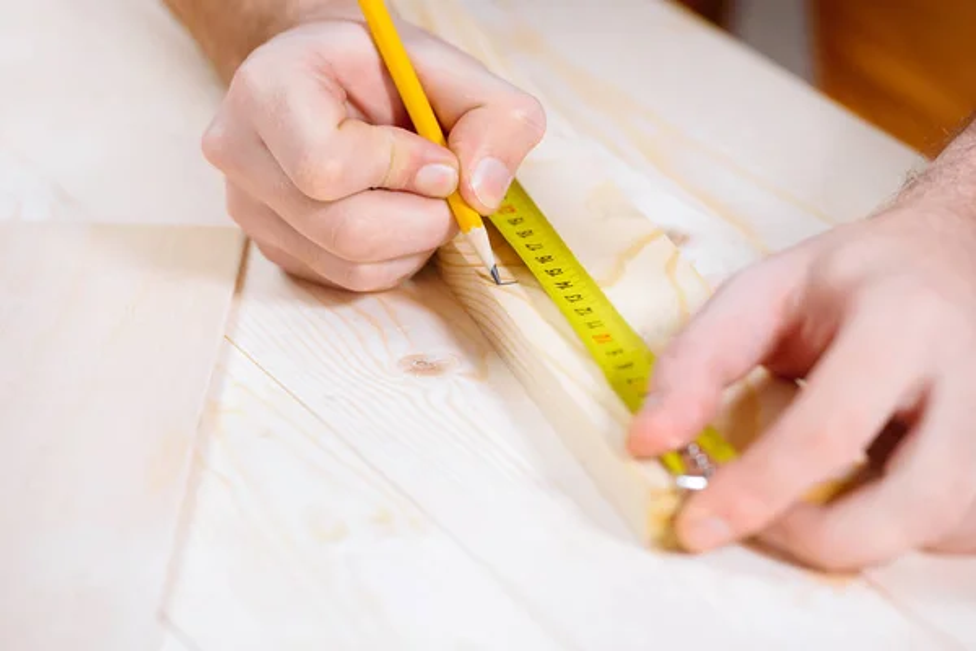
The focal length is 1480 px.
Q: How much distance separates the camera from the yellow tape measure @ (594, 321) (inches)?
A: 19 inches.
